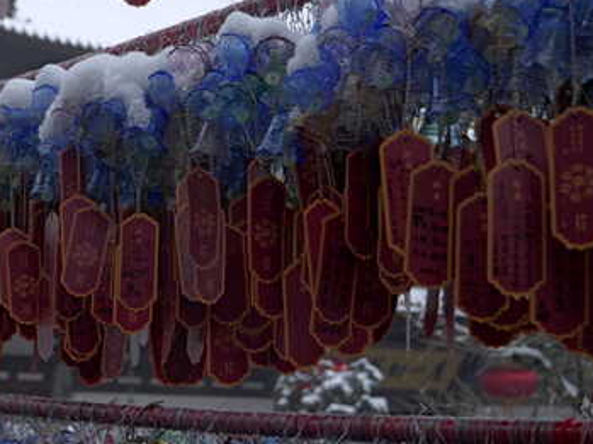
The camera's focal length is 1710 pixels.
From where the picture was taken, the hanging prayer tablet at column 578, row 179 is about 146 cm away.
